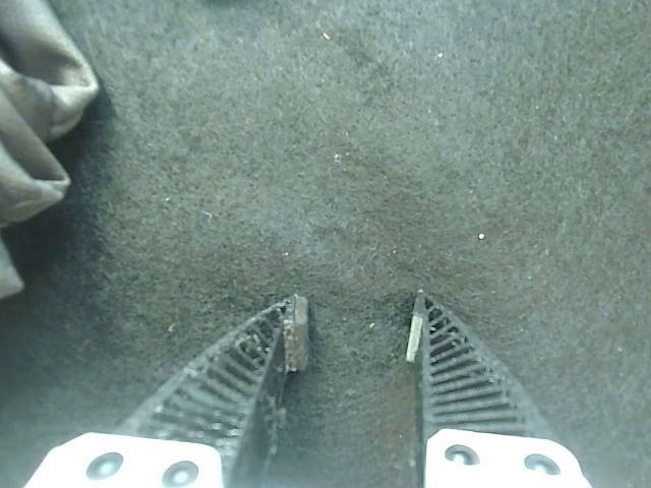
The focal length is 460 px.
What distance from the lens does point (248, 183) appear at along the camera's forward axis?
0.137 meters

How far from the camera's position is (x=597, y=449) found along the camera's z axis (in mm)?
142

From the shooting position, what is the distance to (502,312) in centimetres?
13.3

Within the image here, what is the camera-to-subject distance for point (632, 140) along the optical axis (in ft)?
0.462

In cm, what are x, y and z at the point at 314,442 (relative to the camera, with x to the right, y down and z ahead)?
(-0.2, 6.3, 14.1)

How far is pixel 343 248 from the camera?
0.457 ft

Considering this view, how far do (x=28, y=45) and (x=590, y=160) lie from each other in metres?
0.159

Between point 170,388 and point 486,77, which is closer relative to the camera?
point 170,388

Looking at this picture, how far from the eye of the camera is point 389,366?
5.56 inches

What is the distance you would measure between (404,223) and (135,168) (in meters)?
0.081

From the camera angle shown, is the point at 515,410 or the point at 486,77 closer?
the point at 515,410

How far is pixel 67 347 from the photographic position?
139 millimetres

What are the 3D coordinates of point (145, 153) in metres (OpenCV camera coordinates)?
(-0.051, -0.025, 0.136)

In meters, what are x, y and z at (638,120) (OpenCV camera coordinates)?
(0.097, -0.036, 0.141)

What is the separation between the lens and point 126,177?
13.7cm

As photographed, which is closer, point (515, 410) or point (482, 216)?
point (515, 410)

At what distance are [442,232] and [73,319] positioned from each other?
0.371ft

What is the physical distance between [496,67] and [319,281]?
0.260 feet

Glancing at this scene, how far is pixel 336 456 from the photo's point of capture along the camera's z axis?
0.142 metres

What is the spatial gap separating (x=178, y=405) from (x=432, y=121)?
103 mm

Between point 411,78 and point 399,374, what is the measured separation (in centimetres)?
8.9
